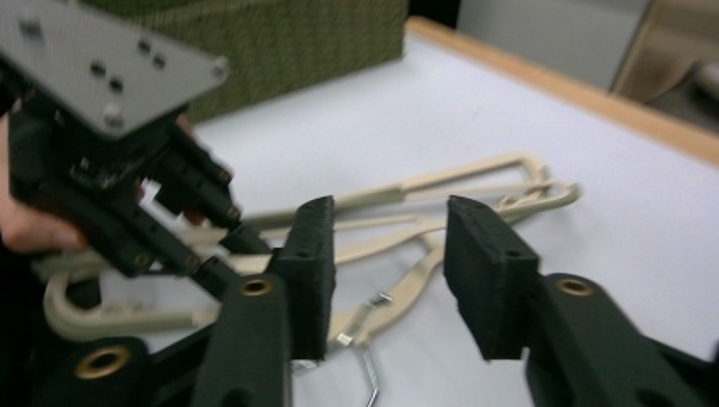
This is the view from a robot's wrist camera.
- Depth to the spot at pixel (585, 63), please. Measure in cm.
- 135.1 centimeters
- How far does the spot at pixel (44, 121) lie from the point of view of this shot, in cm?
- 14.7 centimeters
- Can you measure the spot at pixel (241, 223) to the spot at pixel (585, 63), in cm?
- 154.6 centimeters
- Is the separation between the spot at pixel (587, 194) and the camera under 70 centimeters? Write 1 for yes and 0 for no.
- 1
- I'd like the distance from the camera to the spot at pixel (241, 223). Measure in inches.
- 8.5 inches
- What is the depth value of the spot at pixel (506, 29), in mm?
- 1560 millimeters
